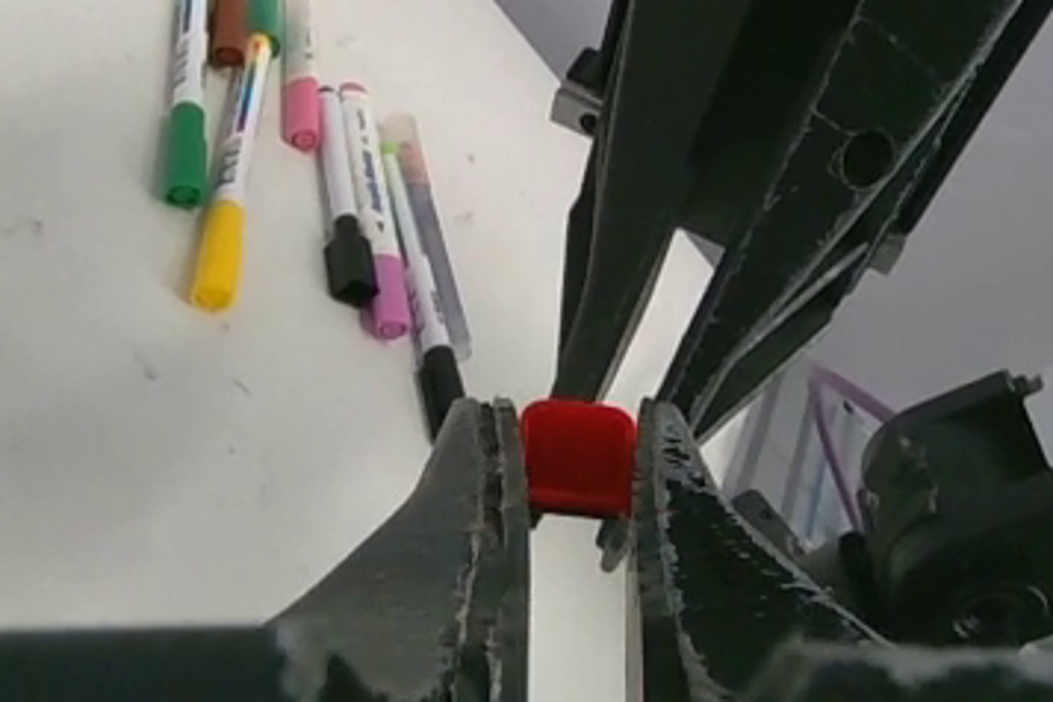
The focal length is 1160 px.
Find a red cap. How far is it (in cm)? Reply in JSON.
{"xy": [579, 446], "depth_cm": 12.7}
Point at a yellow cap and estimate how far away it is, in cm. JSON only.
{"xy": [219, 255], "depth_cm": 34.7}
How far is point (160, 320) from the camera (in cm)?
32.5
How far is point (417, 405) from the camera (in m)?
0.392
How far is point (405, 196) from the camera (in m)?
0.447
